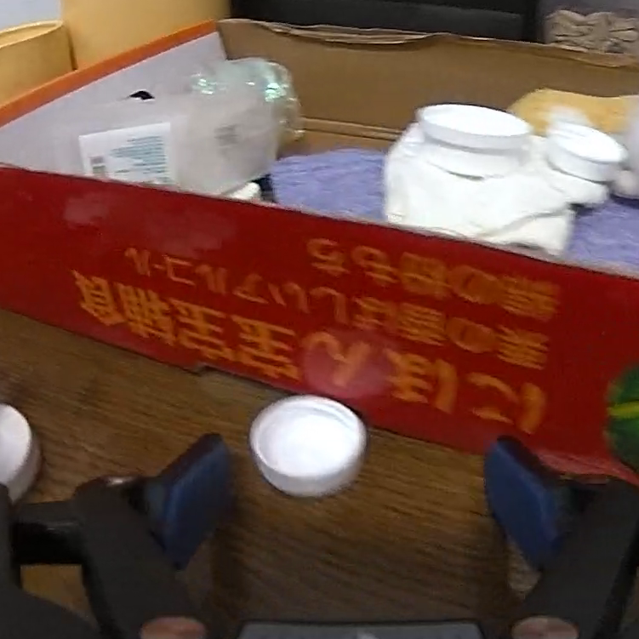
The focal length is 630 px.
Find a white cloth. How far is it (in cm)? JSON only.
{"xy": [528, 204], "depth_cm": 19.8}
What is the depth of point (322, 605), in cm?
13.7
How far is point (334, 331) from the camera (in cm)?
16.5
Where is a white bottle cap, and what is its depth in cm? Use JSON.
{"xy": [306, 442], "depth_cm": 16.7}
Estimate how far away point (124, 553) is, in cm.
7.2
